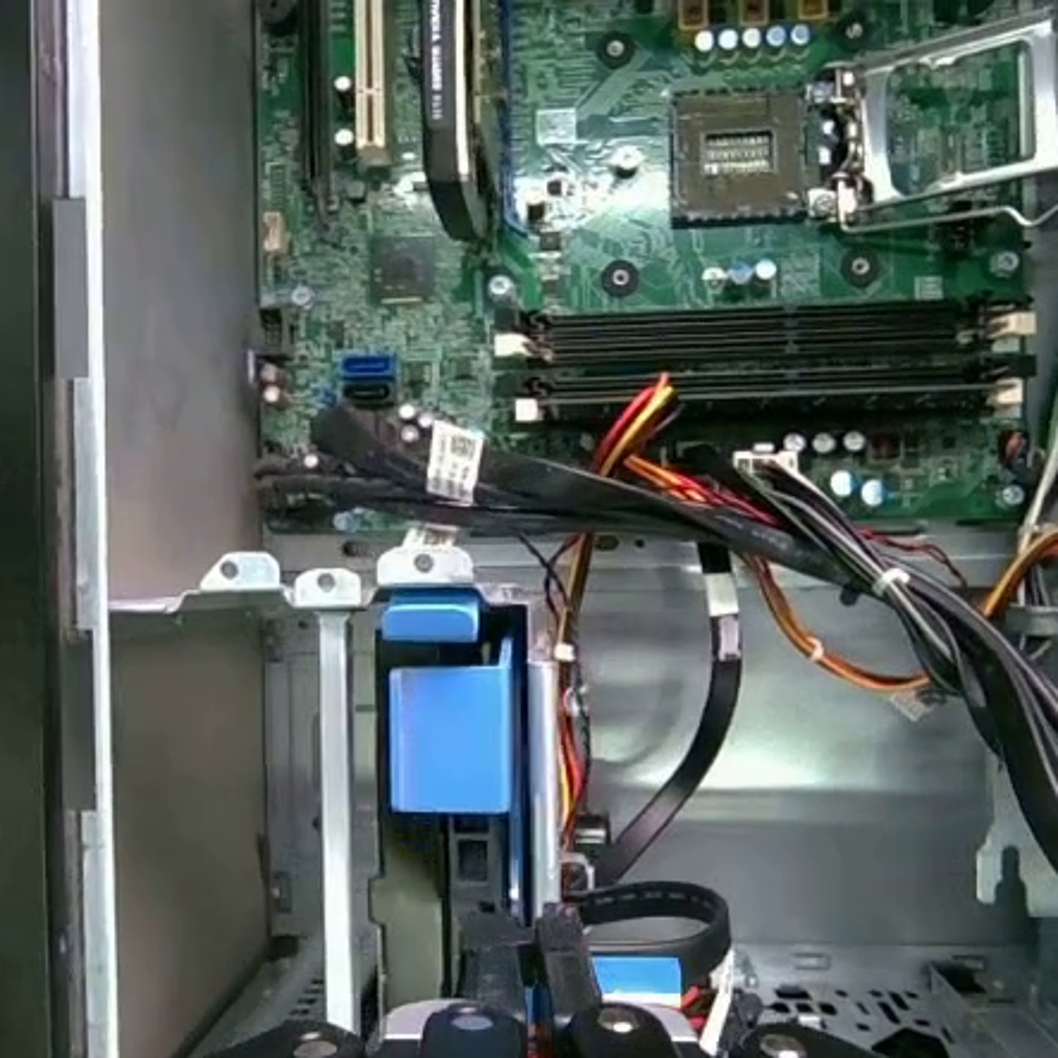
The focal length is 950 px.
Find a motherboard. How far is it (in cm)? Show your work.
Pixel: (536, 204)
Endpoints: (262, 254), (1026, 262)
Size in the image = √((1026 - 262)² + (262 - 254)²) = 764 px
Real size ≈ 24.2 cm
Distance from the camera = focal length · real size / size in the image = 950 · 24.2 / 764 = 30.1 cm
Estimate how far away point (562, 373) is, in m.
0.303
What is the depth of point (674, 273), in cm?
30.3
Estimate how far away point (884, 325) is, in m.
0.289
